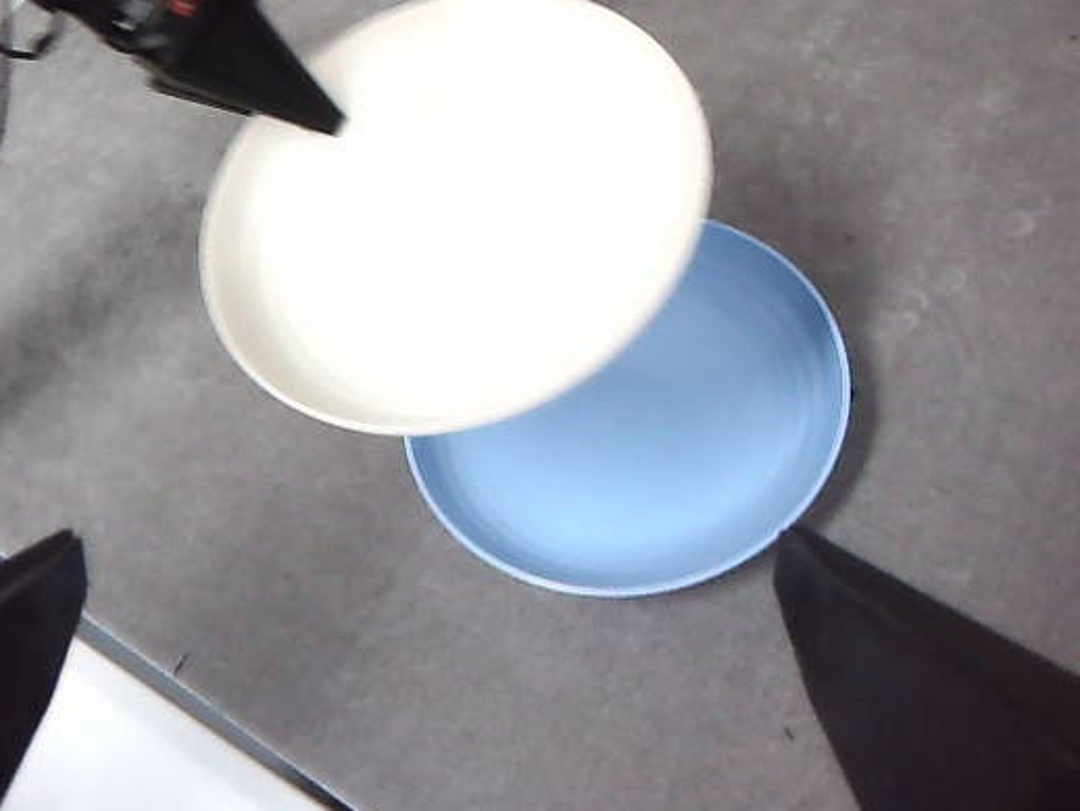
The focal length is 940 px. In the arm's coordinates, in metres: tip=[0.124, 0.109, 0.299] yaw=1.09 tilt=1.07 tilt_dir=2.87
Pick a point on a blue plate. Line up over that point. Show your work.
Blue plate: pixel (666, 443)
Spot straight below the gripper: below the image
Error right in the image ≈ 0.014 m
Error up in the image ≈ 0.172 m
Image right, in the arm's axes = (cos(yaw), sin(yaw)) = (cos(1.09), sin(1.09)) = (0.462, 0.887)
Image up, in the arm's axes = (-sin(yaw), cos(yaw)) = (-0.887, 0.462)
Move = error right · image right + error up · image up = 0.014 · (0.462, 0.887) + 0.172 · (-0.887, 0.462) = (-0.146, 0.092) m
Target = tip + move = (0.124, 0.109) + (-0.146, 0.092) = (-0.022, 0.201) m
Distance to move = √((-0.146)² + 0.092²) = 0.173 m
Lined up before moving (within 0.02 m)? 0.173 ≥ 0.02, so no
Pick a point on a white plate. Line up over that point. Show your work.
White plate: pixel (457, 201)
Spot straight below the gripper: below the image
Error right in the image ≈ -0.040 m
Error up in the image ≈ 0.216 m
Image right, in the arm's axes = (cos(yaw), sin(yaw)) = (cos(1.09), sin(1.09)) = (0.462, 0.887)
Image up, in the arm's axes = (-sin(yaw), cos(yaw)) = (-0.887, 0.462)
Move = error right · image right + error up · image up = -0.040 · (0.462, 0.887) + 0.216 · (-0.887, 0.462) = (-0.210, 0.064) m
Target = tip + move = (0.124, 0.109) + (-0.210, 0.064) = (-0.086, 0.173) m
Distance to move = √((-0.210)² + 0.064²) = 0.220 m
Lined up before moving (within 0.02 m)? 0.220 ≥ 0.02, so no
